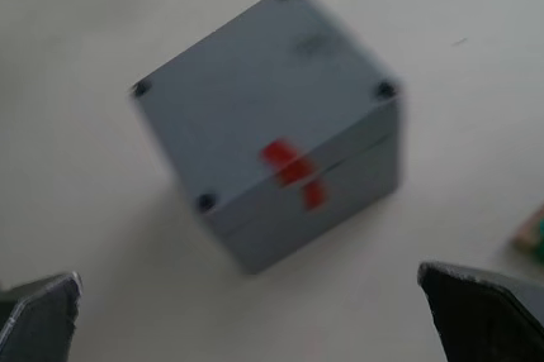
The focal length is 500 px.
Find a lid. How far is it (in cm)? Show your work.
Location: (259, 77)
Opposite edges: (168, 155), (348, 35)
Size in pixels = √((348 - 168)² + (155 - 35)²) = 216 px
True size ≈ 7.4 cm
Distance from the camera = focal length · true size / size in pixels = 500 · 7.4 / 216 = 17.1 cm
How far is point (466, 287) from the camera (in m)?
0.086
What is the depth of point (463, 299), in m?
0.087
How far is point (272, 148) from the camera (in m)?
0.158
